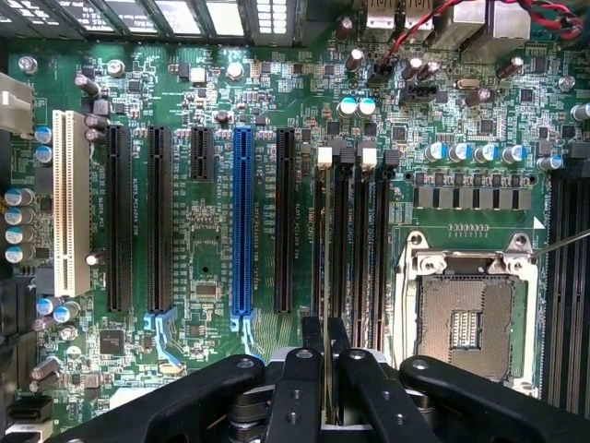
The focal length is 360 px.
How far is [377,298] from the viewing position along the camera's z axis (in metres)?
0.18

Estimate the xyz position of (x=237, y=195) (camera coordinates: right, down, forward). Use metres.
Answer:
(-0.027, -0.015, 0.175)

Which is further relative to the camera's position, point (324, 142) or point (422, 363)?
point (324, 142)

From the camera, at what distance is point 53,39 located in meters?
0.18

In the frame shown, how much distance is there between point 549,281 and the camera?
0.19m

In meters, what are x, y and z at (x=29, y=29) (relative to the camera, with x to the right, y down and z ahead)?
(-0.124, -0.092, 0.168)

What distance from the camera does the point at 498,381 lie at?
7.51 inches

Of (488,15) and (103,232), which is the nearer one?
(488,15)

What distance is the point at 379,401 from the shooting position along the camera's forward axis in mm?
83

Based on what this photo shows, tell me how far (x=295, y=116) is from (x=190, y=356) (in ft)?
0.44

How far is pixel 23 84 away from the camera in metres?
0.17

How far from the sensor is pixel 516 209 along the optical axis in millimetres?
188

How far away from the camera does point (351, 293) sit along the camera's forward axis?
18.6cm

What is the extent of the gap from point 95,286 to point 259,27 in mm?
148

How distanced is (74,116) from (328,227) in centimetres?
13.0

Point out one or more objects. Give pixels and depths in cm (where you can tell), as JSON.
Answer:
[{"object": "CPU socket", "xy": [466, 323], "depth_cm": 18.9}, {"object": "ram", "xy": [324, 268]}]

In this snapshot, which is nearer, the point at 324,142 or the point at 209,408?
the point at 209,408

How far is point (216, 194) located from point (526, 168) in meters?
0.16
